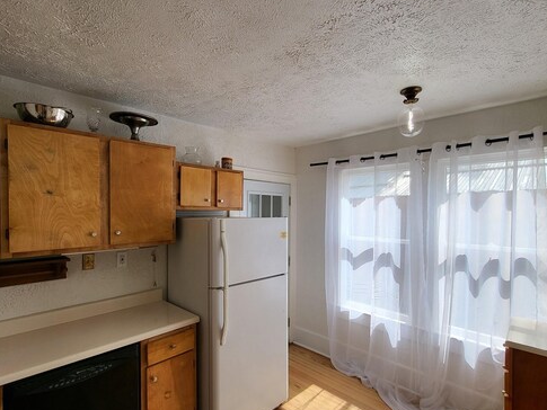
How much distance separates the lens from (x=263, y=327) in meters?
2.13

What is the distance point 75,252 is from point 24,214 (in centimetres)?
33

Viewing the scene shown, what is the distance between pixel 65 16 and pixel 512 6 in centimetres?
180

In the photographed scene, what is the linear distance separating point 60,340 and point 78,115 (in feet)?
4.80

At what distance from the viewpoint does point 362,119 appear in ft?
8.14

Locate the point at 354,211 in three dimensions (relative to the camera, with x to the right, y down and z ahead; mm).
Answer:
(856, 67, 2847)

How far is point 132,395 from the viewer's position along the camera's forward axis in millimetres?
1691

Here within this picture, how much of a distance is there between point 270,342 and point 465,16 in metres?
2.30

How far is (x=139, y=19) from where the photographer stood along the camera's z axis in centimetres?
120

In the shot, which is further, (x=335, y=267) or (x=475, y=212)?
(x=335, y=267)

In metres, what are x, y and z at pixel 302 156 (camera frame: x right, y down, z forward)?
(0.38, -0.61, 3.42)

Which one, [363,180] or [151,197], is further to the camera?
[363,180]

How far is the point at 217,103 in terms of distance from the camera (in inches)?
83.3

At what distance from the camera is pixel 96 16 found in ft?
3.89

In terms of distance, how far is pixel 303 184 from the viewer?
339 centimetres

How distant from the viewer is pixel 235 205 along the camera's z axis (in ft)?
8.55

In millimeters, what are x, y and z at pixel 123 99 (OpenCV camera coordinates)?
(-1093, -773, 2088)

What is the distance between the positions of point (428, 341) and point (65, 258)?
9.26 ft

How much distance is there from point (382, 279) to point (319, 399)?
120 cm

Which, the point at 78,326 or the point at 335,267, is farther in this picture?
the point at 335,267

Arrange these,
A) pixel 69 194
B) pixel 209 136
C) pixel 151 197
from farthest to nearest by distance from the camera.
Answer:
1. pixel 209 136
2. pixel 151 197
3. pixel 69 194

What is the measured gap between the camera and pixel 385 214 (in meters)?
2.60

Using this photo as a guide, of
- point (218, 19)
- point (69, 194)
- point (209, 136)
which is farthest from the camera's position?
point (209, 136)
